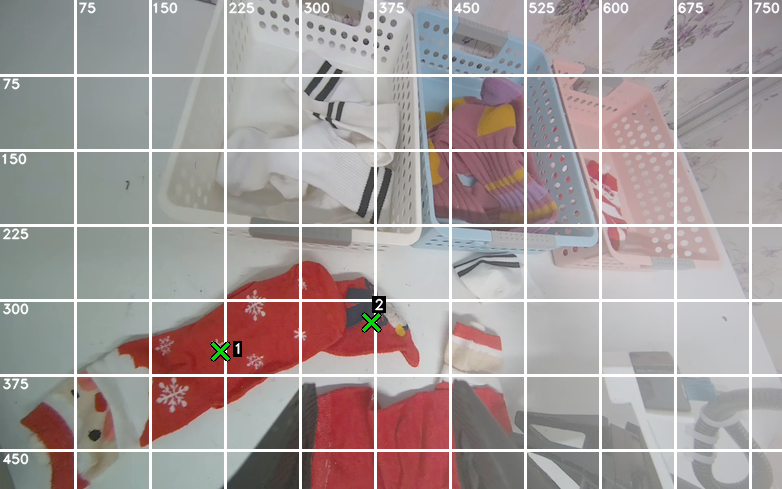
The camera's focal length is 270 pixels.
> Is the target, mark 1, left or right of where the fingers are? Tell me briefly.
Left, judging by the image.
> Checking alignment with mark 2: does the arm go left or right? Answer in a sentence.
For mark 2, it's left.
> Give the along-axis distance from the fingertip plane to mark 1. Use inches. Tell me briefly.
Approximately 4.4 inches.
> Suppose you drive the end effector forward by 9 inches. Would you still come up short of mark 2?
Nope
